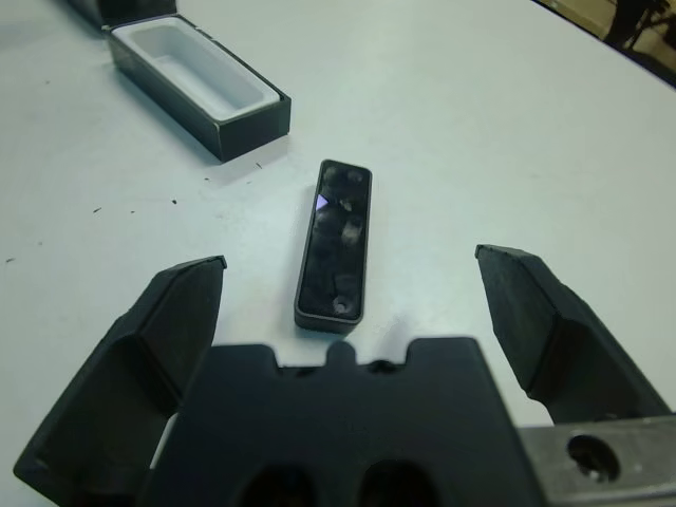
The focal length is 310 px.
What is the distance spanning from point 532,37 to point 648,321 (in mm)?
373

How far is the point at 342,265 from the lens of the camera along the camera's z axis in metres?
0.132

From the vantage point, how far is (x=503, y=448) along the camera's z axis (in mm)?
45

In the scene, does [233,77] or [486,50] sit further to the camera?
[486,50]

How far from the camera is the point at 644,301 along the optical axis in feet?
0.597

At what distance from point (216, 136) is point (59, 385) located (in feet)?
0.401

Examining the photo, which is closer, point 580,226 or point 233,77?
point 233,77

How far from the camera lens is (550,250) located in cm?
18.7

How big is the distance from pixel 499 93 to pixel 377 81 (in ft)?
0.380

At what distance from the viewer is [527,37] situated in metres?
0.369

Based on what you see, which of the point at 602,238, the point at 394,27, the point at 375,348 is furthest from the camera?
the point at 394,27

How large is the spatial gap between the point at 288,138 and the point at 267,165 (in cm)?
2.7

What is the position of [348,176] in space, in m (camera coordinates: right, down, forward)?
(-0.001, -0.048, 0.160)

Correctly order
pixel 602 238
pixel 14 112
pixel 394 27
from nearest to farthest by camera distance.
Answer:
1. pixel 14 112
2. pixel 602 238
3. pixel 394 27

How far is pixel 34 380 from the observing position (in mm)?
101

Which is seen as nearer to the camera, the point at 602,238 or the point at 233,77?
the point at 233,77

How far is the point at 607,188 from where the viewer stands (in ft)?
0.773

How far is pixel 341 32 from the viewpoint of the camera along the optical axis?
0.274 meters

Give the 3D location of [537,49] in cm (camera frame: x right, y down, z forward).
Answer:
(21.7, -25.6, 35.6)

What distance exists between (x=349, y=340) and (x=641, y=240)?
0.222 meters

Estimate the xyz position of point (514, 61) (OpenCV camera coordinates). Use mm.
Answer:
(172, -217, 322)

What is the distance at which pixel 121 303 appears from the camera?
0.120m

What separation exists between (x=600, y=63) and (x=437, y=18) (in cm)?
22.2
